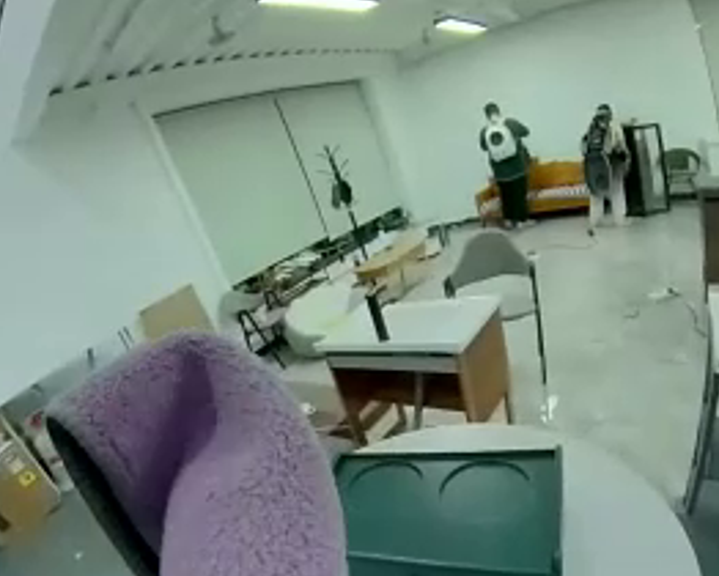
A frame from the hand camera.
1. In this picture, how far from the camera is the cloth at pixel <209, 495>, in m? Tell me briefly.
Depth: 0.08 m.
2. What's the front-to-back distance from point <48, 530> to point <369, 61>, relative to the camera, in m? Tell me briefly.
Depth difference is 4.50 m.
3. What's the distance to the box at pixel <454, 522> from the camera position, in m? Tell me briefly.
The box at pixel <454, 522> sits about 0.33 m away.
